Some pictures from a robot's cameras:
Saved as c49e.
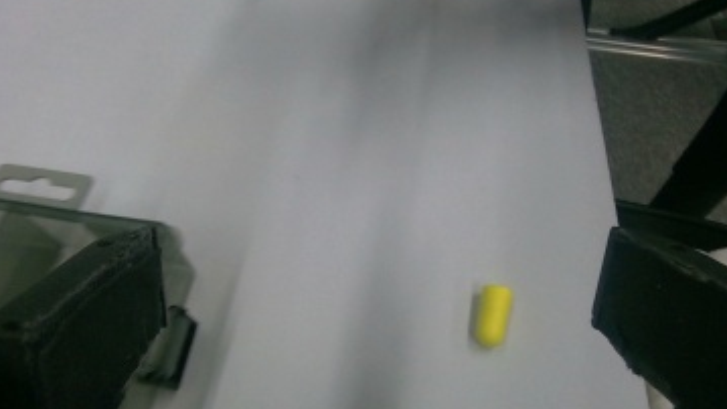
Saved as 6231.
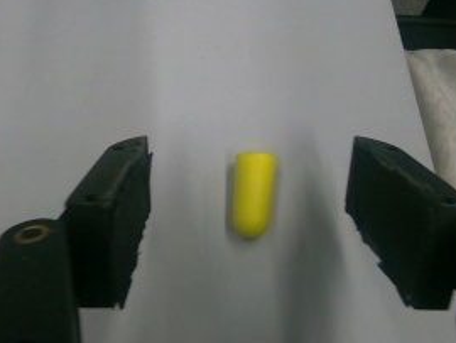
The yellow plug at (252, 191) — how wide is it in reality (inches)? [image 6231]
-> 0.5 in
